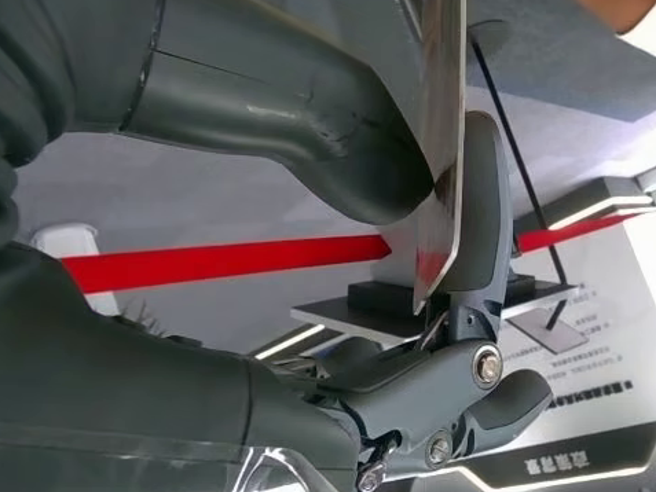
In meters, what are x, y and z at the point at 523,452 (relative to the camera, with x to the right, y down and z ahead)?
(1.876, 1.994, 5.457)

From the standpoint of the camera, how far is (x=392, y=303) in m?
1.005

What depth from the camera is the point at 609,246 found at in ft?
15.472

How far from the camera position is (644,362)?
455.7cm

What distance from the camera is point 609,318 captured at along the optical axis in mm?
4732

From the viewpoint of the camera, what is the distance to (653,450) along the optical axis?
4.586 metres

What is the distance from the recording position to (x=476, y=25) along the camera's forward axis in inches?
79.75

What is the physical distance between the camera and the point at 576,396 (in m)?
4.974

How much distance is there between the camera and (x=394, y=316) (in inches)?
37.93

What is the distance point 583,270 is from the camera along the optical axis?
4879mm

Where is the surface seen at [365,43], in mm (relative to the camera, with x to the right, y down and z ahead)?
(77, -399, 1167)
